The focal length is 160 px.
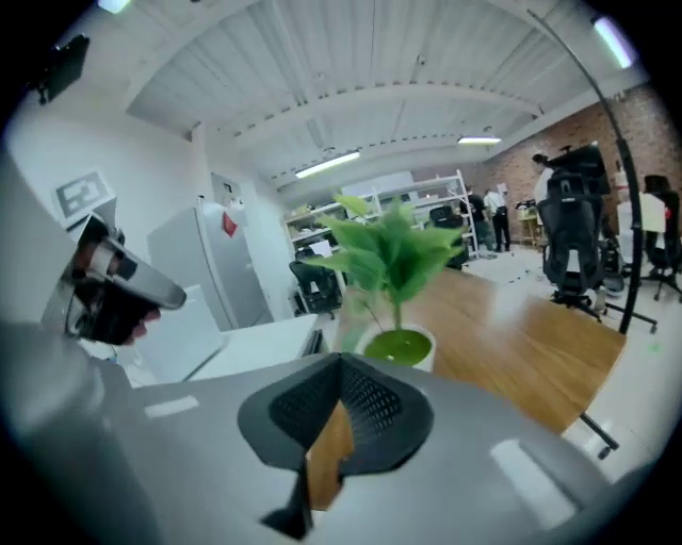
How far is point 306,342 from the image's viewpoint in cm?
46.4

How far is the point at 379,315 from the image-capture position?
1.752 ft

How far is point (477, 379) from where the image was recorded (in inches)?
7.70

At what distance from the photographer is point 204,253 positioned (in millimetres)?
743

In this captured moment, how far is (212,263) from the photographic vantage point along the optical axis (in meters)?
0.76

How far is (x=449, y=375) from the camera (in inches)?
9.10

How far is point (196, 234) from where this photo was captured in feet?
2.36
